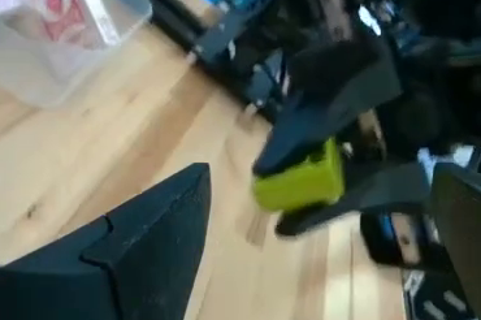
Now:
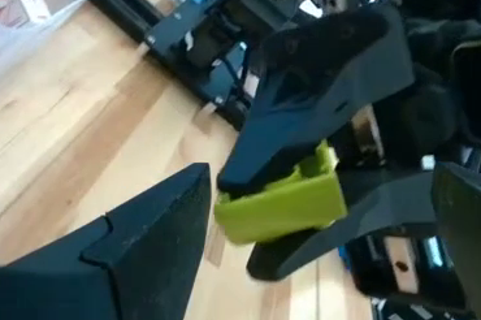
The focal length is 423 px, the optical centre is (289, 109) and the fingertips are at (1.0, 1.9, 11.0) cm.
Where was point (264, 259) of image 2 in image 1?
[288, 221]
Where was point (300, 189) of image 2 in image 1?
[309, 172]
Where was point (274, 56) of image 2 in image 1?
[297, 73]
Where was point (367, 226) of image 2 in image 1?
[367, 202]
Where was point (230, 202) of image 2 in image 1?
[261, 181]
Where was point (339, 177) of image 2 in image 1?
[344, 165]
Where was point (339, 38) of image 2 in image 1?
[345, 60]
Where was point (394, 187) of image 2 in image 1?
[389, 174]
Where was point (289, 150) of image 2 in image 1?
[303, 145]
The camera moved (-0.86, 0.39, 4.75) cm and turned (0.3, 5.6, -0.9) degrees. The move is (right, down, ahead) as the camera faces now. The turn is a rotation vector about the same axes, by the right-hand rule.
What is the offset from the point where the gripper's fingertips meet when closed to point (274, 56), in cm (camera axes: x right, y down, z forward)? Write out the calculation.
Same point in image 1: (297, 73)
Lens distortion: small
Corrected for the turn = (297, 73) rotated by (-0.3, -5.6, 0.9) degrees = (256, 75)
Disparity in y = 75 - 56 = 19 px
Pixels from centre = 75 - 109 = -34 px
Depth = (focal length * move down - pixels from centre * move ahead) / disparity = (423 * 0.39 - (-34) * 4.75) / 19 = (164.97 - (-161.5)) / 19 = 326.47 / 19 = 17.2 cm
Right of the camera = (x - centre x) * depth / focal length = (274 - 289) * 17.2 / 423 = -0.6 cm
Down from the camera = (y - centre y) * depth / focal length = (56 - 109) * 17.2 / 423 = -2.2 cm
Offset = (right, down, depth) - fingertips = (-0.6, -2.2, 17.2) - (1.0, 1.9, 11.0) = (-1.6, -4.1, 6.2) cm
Would closing now pinch that exact spot? no
